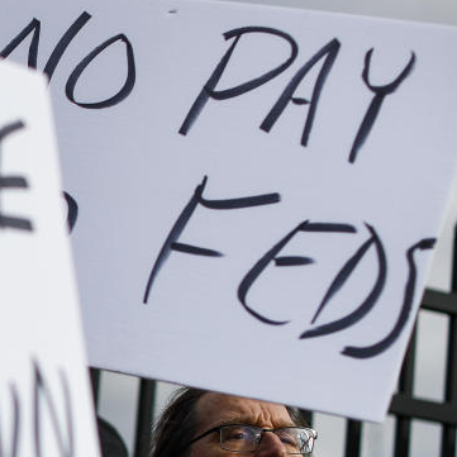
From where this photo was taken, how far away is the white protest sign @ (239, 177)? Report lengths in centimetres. 216.9 centimetres
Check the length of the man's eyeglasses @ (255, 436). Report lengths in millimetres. 169 millimetres
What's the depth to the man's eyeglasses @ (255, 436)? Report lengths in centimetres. 284.6 centimetres
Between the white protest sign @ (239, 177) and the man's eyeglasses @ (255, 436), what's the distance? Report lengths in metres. 0.753 metres
